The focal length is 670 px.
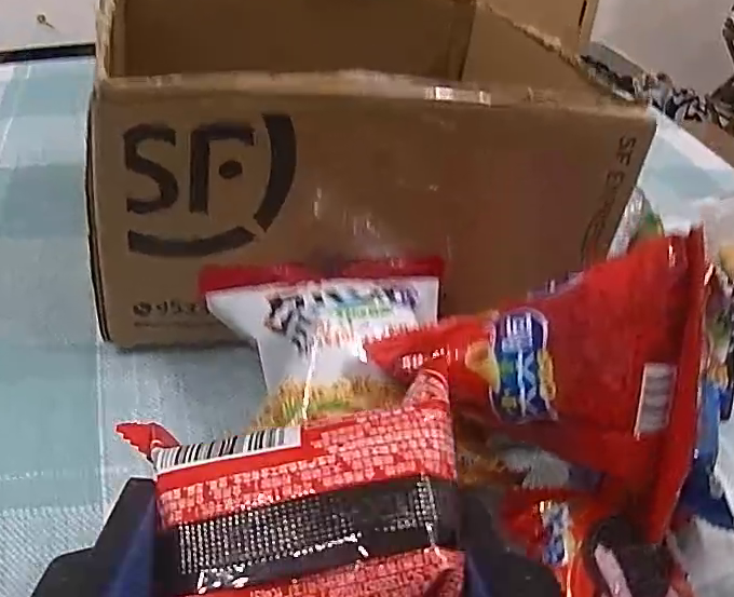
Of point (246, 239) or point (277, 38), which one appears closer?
point (246, 239)

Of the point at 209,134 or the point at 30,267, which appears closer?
the point at 209,134

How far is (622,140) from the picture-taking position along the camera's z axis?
0.796ft

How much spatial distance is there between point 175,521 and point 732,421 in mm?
266

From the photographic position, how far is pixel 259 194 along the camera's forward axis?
21.8cm

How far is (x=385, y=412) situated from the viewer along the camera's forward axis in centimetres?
12.9

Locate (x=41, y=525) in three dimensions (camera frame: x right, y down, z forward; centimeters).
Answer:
(-10.3, 7.2, 18.6)

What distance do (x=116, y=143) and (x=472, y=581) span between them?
6.37 inches

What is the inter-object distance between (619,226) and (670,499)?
15.3 cm

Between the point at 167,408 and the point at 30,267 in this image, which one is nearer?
the point at 167,408

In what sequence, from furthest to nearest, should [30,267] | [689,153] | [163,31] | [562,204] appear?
1. [689,153]
2. [163,31]
3. [30,267]
4. [562,204]

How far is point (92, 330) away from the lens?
26.1cm

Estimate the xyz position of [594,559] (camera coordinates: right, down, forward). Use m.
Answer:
(0.068, 0.074, 0.175)

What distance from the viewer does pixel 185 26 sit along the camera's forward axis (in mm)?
319

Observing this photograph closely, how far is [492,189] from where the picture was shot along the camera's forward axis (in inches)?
9.55

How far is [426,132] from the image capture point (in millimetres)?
219

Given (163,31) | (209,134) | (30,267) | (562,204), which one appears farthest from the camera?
(163,31)

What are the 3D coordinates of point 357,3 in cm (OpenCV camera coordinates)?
(-0.2, -16.0, 33.7)

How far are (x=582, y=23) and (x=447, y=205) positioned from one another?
2.871 m

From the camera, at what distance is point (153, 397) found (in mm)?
238

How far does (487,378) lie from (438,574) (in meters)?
0.076

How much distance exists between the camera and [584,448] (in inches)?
7.03

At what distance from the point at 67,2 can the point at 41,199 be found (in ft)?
4.996
